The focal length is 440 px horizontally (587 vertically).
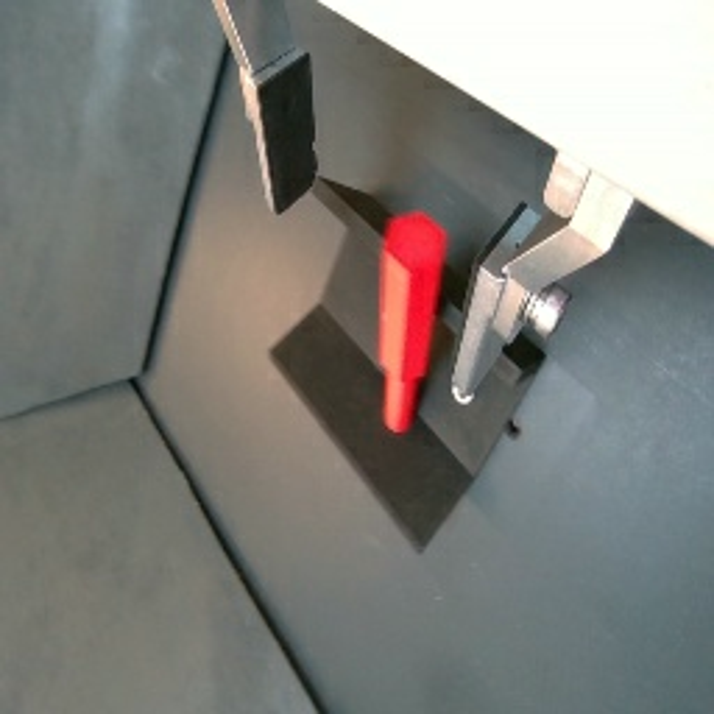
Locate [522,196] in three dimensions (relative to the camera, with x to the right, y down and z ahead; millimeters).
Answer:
(82, -57, 204)

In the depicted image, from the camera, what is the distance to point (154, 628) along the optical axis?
0.321m

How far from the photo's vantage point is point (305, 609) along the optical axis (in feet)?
0.998

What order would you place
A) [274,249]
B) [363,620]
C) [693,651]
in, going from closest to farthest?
[693,651], [363,620], [274,249]

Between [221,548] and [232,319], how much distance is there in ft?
0.448

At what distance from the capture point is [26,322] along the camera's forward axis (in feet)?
1.208

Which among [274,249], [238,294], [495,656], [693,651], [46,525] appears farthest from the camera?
[46,525]

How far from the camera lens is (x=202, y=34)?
0.300 meters

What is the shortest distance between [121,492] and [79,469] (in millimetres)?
45

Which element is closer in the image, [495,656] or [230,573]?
[495,656]

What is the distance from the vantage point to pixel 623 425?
0.187 metres

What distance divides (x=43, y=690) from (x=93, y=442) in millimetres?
144

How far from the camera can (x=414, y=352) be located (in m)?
0.179

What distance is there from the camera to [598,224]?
0.266 feet

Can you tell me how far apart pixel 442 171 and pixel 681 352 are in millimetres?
123

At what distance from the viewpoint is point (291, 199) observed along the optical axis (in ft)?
0.552

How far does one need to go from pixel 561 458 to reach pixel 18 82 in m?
0.392

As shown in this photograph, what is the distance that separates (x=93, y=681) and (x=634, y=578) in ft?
1.141

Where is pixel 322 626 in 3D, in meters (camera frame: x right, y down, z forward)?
(-0.018, 0.138, 0.296)

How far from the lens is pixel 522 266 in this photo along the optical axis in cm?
9.8

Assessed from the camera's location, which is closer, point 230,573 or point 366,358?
point 366,358

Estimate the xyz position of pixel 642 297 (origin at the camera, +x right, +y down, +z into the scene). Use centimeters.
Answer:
(12.3, -1.9, 18.0)
